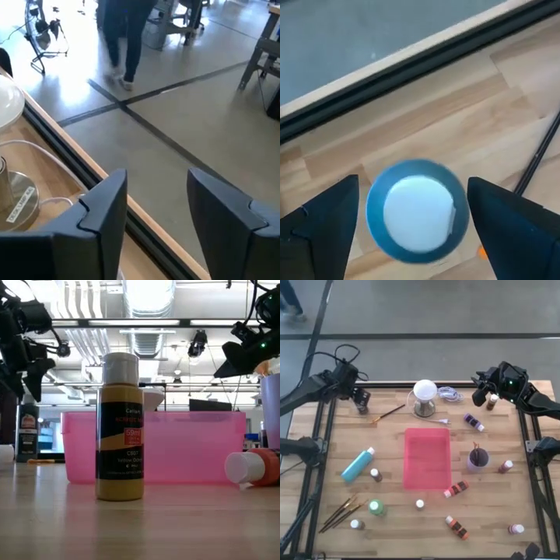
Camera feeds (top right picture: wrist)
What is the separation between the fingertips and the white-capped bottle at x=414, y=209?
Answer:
about 17 mm
